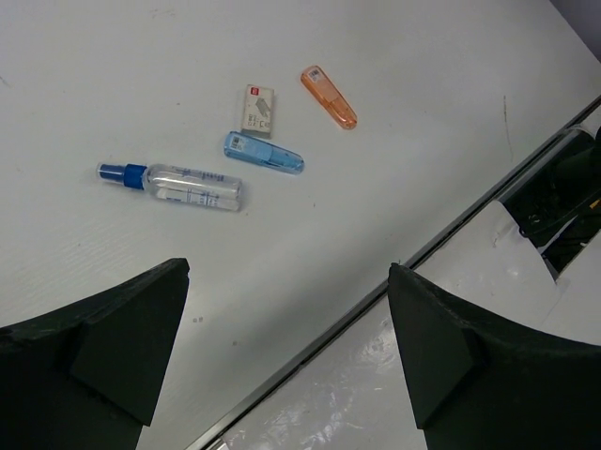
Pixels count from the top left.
Between the spot at pixel (372, 229) and the spot at pixel (531, 62), which is nearer the lens?
the spot at pixel (372, 229)

What's the depth to the spot at pixel (329, 281)?
37.8 cm

Say whether the spot at pixel (298, 321) is located less than 57 cm from the camera that shot this. True or false?
true

Checking: how far is the spot at pixel (61, 390) from my camera right now?
7.3 cm

Need to know the nearer one: the spot at pixel (276, 56) or the spot at pixel (307, 340).
the spot at pixel (307, 340)

how far away is the spot at pixel (531, 62) from the spot at pixel (372, 229)
38.0 cm

